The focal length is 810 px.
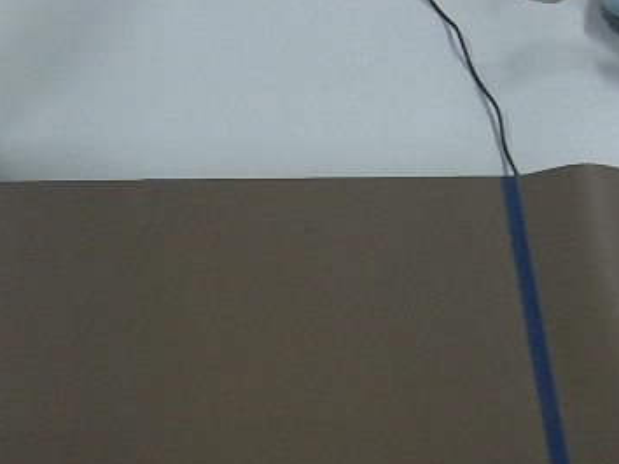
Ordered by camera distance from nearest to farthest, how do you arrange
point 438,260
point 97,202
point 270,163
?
point 438,260
point 97,202
point 270,163

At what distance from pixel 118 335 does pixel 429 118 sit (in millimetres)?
273

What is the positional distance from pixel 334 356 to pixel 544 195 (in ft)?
0.53

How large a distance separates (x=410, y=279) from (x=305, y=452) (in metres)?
0.12

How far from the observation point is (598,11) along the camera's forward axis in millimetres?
663

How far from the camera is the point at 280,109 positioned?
0.60 meters

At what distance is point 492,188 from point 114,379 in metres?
0.25

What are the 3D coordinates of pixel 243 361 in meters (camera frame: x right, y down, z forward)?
(-0.036, 0.072, 0.454)

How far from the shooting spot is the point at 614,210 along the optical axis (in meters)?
0.47

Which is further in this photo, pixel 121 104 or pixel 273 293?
pixel 121 104

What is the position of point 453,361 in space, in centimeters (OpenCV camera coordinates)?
(7.8, 7.0, 43.6)

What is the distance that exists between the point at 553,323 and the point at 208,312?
0.642 ft

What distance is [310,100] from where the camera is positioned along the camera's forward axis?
60.8 centimetres

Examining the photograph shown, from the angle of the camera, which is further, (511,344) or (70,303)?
(70,303)

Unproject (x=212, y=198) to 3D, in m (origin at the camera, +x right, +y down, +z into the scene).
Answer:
(-0.060, -0.020, 0.517)

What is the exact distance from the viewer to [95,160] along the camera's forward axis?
0.58 meters

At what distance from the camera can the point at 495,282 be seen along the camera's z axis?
0.46 meters

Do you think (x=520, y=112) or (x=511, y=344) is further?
(x=520, y=112)

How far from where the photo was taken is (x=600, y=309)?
44.0cm

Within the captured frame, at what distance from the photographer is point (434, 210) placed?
0.49 m

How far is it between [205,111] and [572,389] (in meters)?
0.33

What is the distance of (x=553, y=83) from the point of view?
2.065ft

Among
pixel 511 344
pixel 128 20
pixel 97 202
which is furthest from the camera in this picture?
pixel 128 20
